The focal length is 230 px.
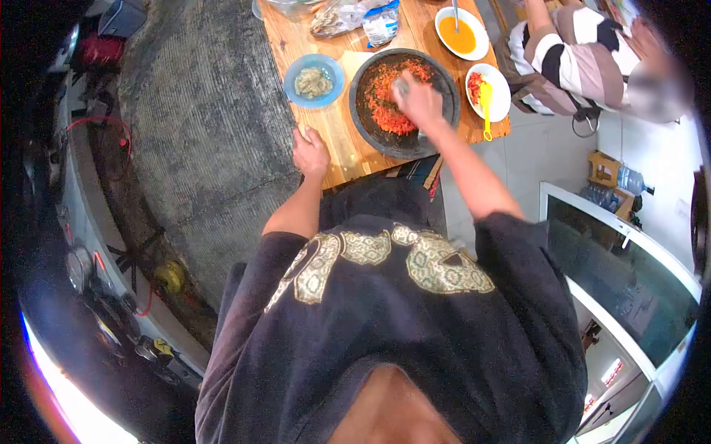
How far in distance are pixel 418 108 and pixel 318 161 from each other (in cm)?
24.1

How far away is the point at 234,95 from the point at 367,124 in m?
0.998

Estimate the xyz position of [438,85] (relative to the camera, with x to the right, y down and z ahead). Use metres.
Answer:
(0.186, -0.326, 0.446)

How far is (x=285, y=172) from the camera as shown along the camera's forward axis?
48.07 inches

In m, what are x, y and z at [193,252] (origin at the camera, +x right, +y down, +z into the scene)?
(-1.173, 0.205, 1.281)

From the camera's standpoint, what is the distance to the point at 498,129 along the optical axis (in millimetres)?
537

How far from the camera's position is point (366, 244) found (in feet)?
0.770

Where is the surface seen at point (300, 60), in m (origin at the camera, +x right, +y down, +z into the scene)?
(-0.134, -0.364, 0.400)

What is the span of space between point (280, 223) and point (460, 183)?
273 mm

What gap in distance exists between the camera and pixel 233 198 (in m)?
1.224

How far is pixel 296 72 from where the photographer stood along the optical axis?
409mm

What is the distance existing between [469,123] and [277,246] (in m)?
0.564

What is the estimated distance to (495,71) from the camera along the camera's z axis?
424 millimetres

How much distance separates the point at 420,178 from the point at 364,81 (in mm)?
295

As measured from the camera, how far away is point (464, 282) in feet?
0.575

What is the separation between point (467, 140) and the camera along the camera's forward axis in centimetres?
54.1

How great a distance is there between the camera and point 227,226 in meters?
1.274
